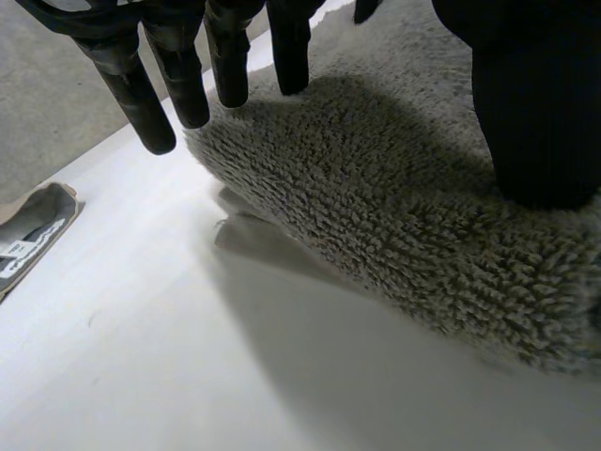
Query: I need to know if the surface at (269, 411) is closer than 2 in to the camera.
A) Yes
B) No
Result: B)
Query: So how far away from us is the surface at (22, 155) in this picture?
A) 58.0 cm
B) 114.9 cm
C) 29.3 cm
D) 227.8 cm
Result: A)
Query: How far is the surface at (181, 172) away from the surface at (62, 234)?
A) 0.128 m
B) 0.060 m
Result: A)
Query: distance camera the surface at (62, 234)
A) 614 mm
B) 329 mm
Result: B)
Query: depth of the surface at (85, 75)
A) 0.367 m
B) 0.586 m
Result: B)
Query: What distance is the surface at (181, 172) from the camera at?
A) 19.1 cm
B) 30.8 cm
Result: B)
